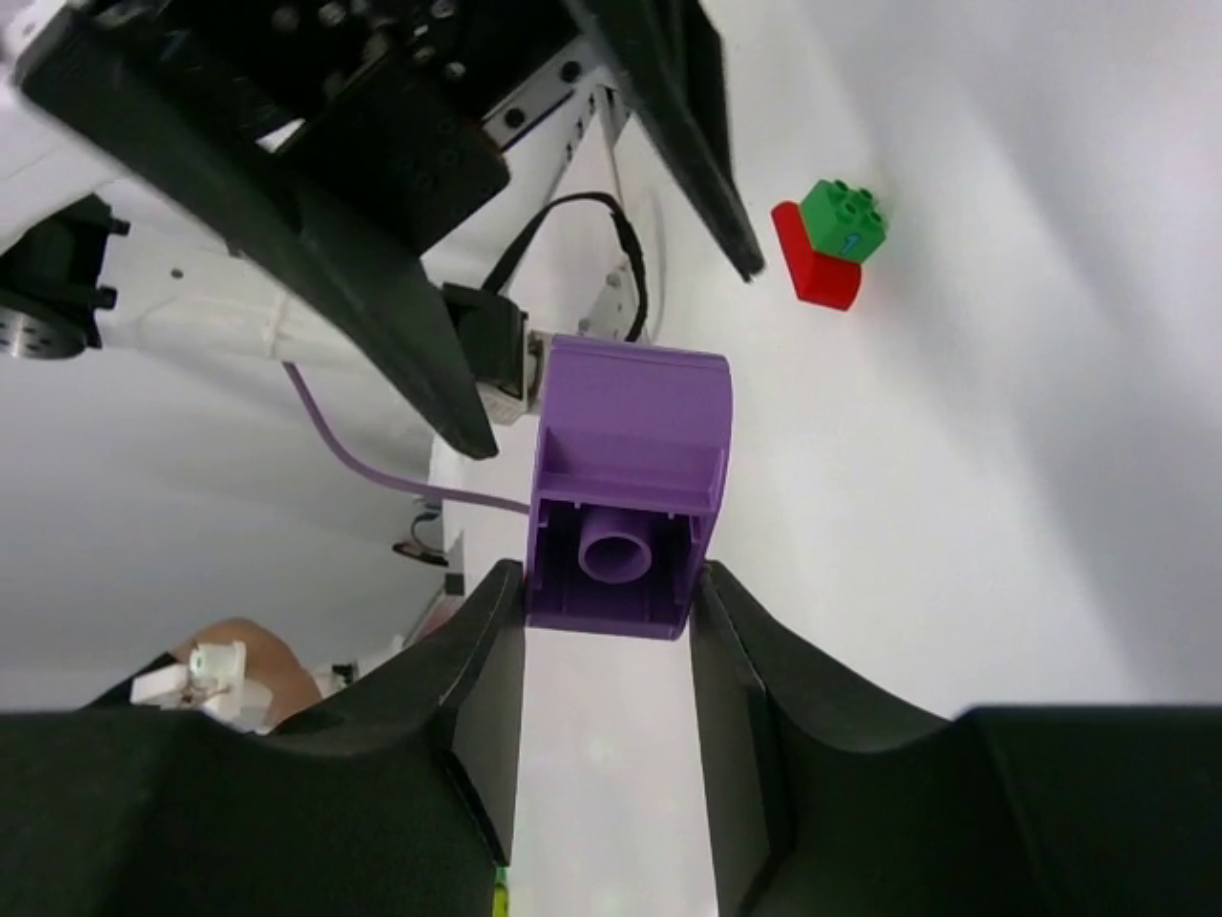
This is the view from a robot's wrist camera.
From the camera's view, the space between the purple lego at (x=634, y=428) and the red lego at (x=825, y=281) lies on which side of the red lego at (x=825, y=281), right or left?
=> Left.
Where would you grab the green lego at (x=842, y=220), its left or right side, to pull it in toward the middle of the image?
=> Left.
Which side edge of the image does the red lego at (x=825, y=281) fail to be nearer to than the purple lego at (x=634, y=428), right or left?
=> Left.
